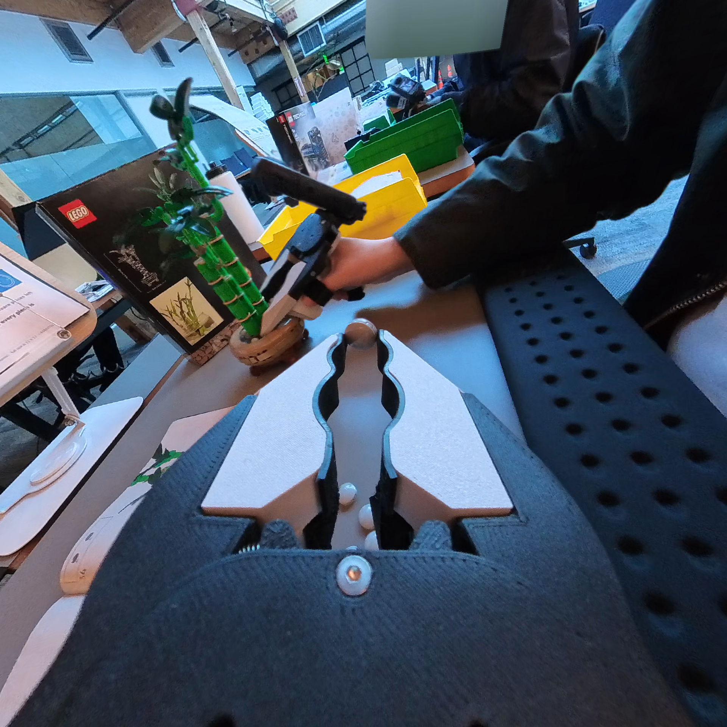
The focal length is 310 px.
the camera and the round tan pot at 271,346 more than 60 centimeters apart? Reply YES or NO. NO.
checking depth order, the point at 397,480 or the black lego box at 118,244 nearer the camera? point at 397,480
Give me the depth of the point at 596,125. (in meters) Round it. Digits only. 0.28
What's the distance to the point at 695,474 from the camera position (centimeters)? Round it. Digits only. 15
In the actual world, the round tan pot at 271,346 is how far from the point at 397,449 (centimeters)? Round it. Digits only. 32
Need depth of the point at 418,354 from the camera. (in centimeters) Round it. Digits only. 32
